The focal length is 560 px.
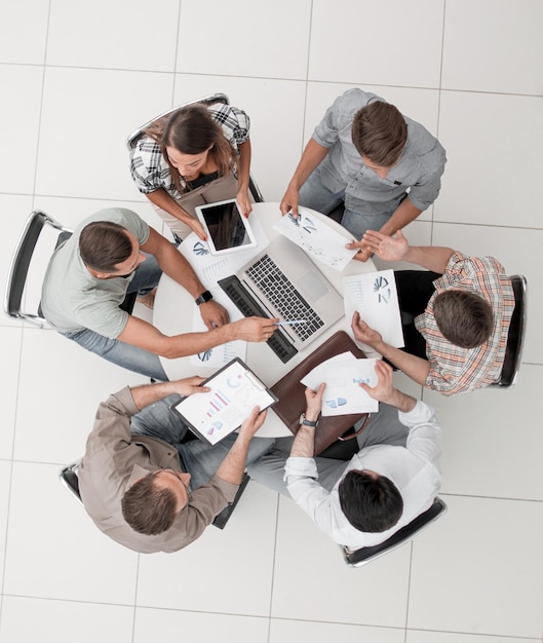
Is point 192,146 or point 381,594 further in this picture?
point 381,594

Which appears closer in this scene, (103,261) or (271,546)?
(103,261)

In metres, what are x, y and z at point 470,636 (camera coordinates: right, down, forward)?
(0.95, 1.51, 2.70)

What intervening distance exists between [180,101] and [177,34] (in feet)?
1.14

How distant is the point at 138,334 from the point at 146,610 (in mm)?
1529

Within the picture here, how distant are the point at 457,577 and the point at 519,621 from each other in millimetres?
358

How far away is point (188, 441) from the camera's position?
2369 mm

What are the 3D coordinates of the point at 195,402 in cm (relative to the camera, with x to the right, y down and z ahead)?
(-27, 29, 202)

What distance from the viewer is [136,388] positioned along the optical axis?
2166 millimetres

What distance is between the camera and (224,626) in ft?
8.92

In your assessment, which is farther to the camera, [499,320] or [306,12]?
[306,12]

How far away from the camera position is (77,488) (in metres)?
2.11

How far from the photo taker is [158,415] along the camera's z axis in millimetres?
2311

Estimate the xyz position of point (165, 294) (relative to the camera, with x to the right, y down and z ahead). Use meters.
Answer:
(-0.41, -0.10, 2.17)

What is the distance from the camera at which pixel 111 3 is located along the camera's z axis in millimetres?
2916

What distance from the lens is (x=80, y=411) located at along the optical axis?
2809 millimetres

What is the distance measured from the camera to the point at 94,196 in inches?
113

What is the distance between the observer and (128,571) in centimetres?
275

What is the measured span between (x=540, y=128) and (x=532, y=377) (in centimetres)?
124

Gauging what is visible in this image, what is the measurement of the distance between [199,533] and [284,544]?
774 mm

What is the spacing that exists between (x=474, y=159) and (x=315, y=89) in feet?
2.89
